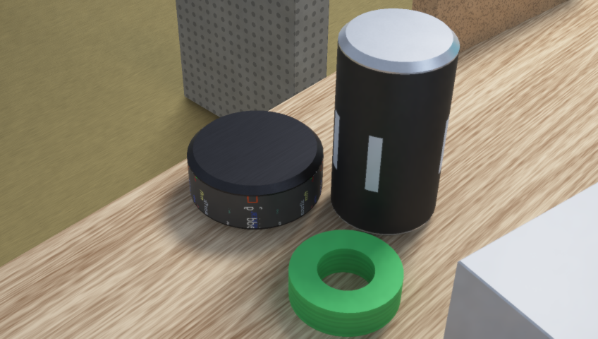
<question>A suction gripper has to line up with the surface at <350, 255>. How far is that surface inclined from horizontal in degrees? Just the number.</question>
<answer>90</answer>
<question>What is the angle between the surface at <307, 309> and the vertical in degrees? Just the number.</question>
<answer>0</answer>
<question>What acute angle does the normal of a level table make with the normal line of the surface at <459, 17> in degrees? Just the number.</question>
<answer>90</answer>
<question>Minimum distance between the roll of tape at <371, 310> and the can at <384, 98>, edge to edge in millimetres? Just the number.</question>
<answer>16</answer>
